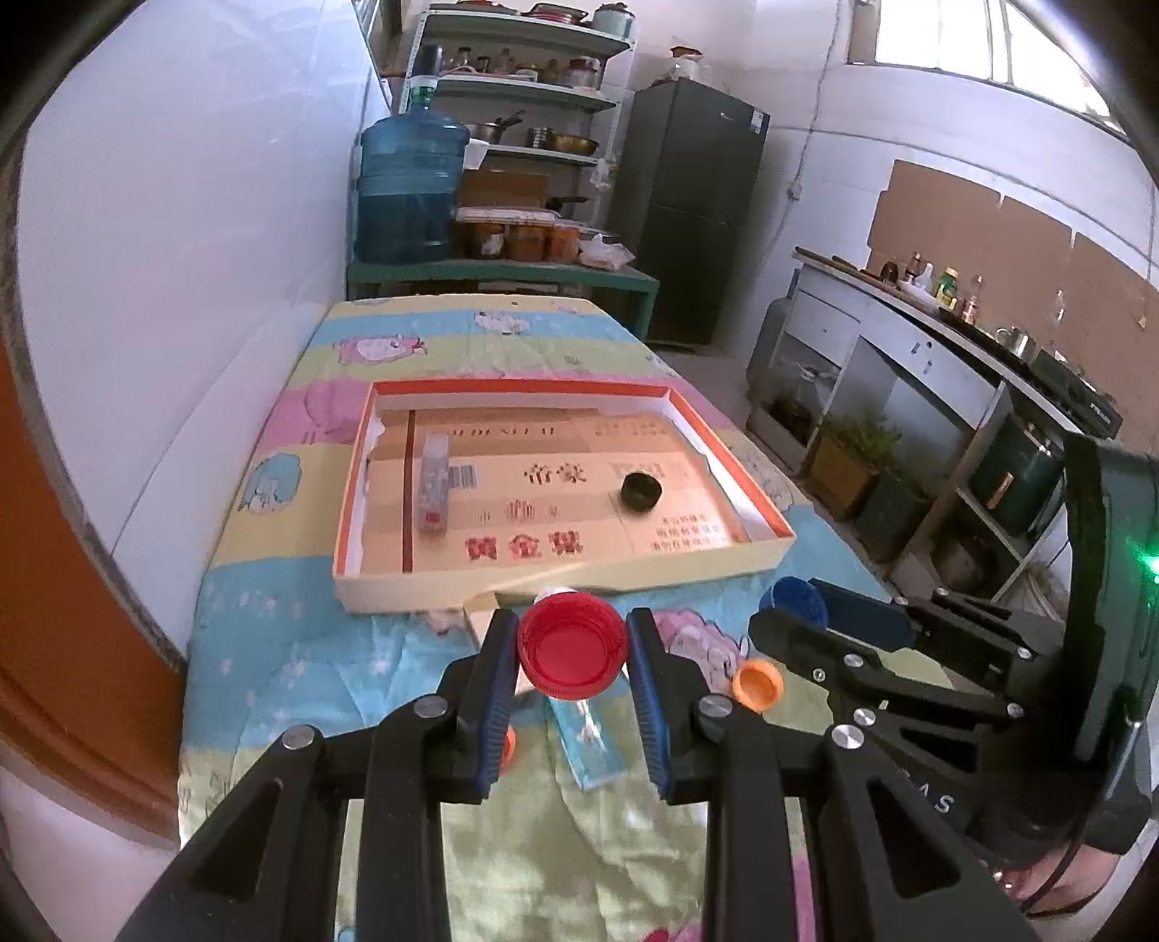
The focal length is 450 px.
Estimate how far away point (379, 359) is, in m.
0.476
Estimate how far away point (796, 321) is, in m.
1.346
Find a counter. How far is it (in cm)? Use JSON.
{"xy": [290, 653], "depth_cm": 19.4}
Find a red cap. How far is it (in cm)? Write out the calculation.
Pixel: (571, 643)
Edges: (571, 590), (571, 701)
Span in pixels = 701 − 590 = 111 px
Actual span ≈ 3.1 cm
Depth = focal length × actual span ÷ span in pixels = 450 × 3.1 ÷ 111 = 12.6 cm
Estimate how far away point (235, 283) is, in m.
0.261
